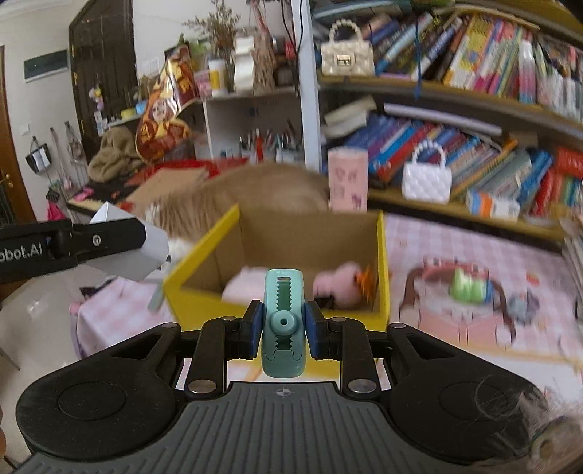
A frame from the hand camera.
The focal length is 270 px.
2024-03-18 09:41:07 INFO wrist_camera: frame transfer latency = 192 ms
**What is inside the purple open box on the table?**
The open box is yellow, not purple; it holds pink and dark items.

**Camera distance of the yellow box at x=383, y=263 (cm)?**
about 29 centimeters

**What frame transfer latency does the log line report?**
192 ms

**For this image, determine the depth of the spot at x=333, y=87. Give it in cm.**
about 64 centimeters

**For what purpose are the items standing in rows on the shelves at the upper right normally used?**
They are books, which are normally used for reading.

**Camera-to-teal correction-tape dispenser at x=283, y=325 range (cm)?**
about 12 centimeters

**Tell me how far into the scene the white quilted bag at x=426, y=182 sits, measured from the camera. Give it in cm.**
about 57 centimeters

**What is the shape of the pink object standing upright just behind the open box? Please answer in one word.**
Cylindrical

